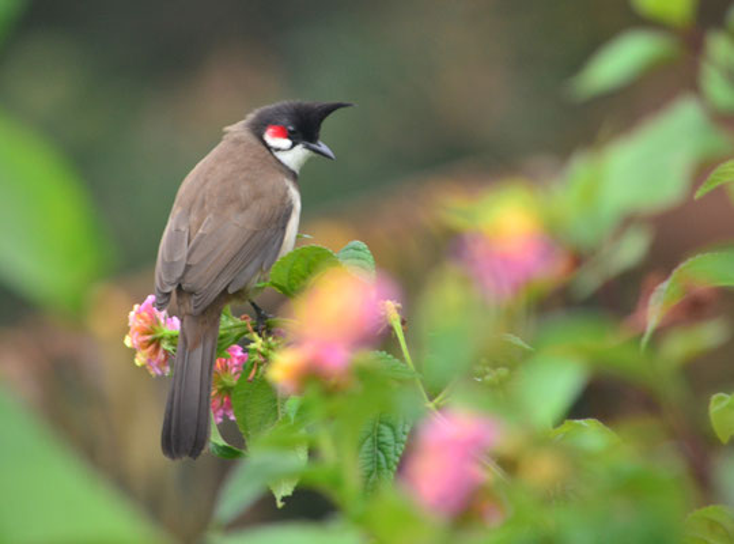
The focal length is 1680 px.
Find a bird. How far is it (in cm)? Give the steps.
Pixel: (229, 245)
Opposite edges: (163, 452), (280, 104)
Size in pixels = √((280 − 163)² + (452 − 104)²) = 367 px
Actual size ≈ 22.0 cm
Distance = focal length × actual size / size in pixels = 1680 × 22.0 / 367 = 100.7 cm
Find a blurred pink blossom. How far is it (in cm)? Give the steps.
Pixel: (332, 327)
Opposite edges: (280, 386), (378, 276)
Size in pixels = √((378 − 280)² + (386 − 276)²) = 147 px
Actual size ≈ 4.4 cm
Distance = focal length × actual size / size in pixels = 1680 × 4.4 / 147 = 50.3 cm
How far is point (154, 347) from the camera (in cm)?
70.5
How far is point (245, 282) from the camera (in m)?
0.980
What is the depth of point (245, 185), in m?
1.037
